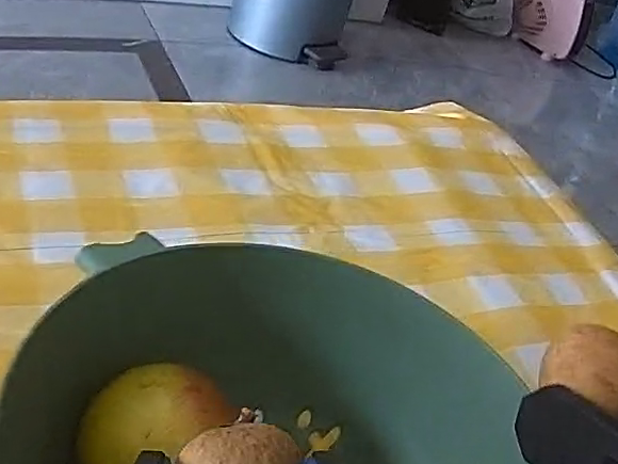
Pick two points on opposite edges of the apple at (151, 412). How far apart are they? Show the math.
Physical span ≈ 5.7 cm
Edges: (77, 459), (209, 377)
Apparent span = √((209 - 77)² + (459 - 377)²) = 155 px
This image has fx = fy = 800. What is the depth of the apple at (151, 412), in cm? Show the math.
Distance from the camera = focal length · physical span / apparent span = 800 · 5.7 / 155 = 29.4 cm
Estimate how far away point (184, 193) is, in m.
0.470
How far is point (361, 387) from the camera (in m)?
0.339
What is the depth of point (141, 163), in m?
0.484
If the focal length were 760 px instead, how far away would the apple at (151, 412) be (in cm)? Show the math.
Distance from the camera = focal length · physical span / apparent span = 760 · 5.7 / 155 = 27.9 cm
